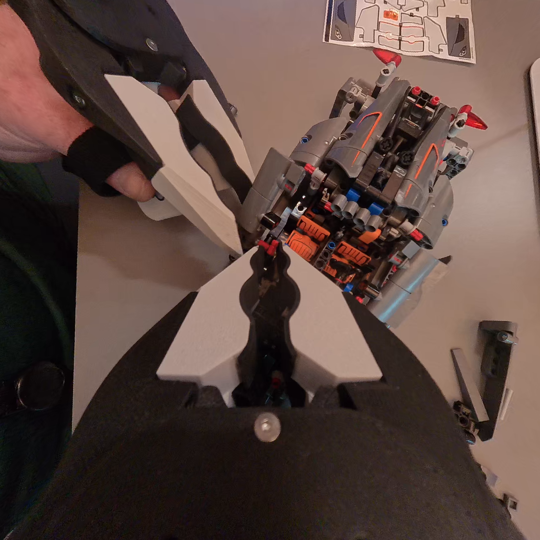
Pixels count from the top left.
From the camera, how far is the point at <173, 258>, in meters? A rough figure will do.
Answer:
Maybe 0.18 m.
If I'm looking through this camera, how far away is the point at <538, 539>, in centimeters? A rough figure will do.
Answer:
Close to 16 cm.
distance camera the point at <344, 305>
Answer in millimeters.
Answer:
Around 88 mm.
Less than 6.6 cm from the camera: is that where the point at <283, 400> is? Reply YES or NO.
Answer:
NO
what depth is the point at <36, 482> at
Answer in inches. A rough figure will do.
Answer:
Approximately 6 in.
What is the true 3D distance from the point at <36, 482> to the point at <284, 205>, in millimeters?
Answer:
I'd say 263 mm.
